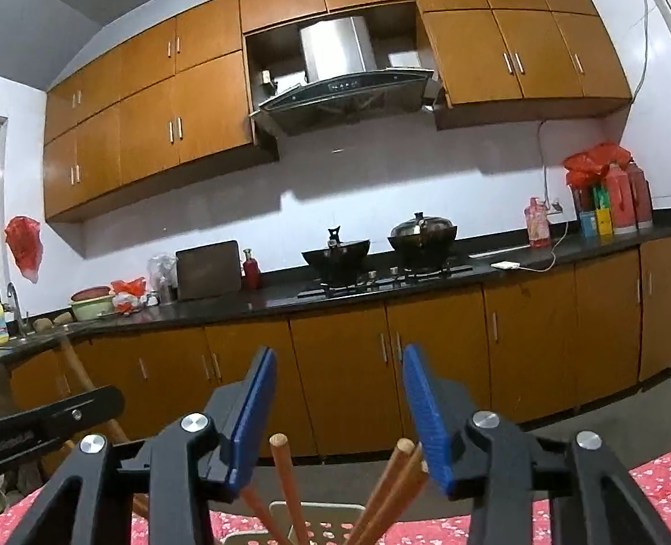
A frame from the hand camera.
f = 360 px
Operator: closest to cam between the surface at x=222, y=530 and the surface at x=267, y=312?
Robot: The surface at x=222, y=530
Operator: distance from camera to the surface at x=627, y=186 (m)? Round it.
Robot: 1.3 metres
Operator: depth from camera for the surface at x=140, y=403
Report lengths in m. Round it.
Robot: 1.5 metres
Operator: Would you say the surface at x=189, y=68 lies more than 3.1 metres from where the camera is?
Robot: No
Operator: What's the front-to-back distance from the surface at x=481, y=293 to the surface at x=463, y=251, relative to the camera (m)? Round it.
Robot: 0.5 metres
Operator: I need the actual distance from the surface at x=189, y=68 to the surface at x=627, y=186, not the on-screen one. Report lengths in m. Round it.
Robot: 2.3 metres
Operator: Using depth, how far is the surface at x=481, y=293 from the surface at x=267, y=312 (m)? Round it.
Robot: 0.8 metres
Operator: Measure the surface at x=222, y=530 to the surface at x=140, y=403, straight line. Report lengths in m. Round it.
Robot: 1.5 metres
